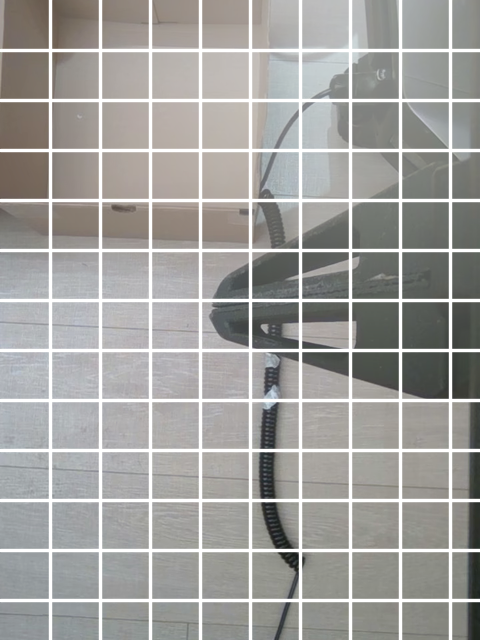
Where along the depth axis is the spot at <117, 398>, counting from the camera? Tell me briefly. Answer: The z-distance from the camera to the spot at <117, 398> is 63.5 centimetres.
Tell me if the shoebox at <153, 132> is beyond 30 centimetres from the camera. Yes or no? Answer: Yes
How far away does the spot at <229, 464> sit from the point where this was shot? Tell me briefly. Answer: Looking through the camera, the spot at <229, 464> is about 61.9 centimetres away.
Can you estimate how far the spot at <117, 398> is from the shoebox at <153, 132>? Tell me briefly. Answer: Measured point to point, the shoebox at <153, 132> and the spot at <117, 398> are 39.9 centimetres apart.
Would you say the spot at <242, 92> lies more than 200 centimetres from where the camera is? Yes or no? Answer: No
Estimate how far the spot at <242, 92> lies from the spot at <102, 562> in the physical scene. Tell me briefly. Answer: Measured in 3D, the distance from the spot at <102, 562> to the spot at <242, 92> is 72.3 centimetres.
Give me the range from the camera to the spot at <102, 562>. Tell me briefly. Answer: The camera is separated from the spot at <102, 562> by 60.6 centimetres.
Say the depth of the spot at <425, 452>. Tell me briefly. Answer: Measured from the camera, the spot at <425, 452> is 61.2 centimetres away.
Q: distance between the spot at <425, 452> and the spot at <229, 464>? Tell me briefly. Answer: As the crow flies, the spot at <425, 452> to the spot at <229, 464> is 28.5 centimetres.
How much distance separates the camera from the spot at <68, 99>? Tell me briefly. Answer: In this image, the depth of the spot at <68, 99> is roughly 67.7 centimetres.
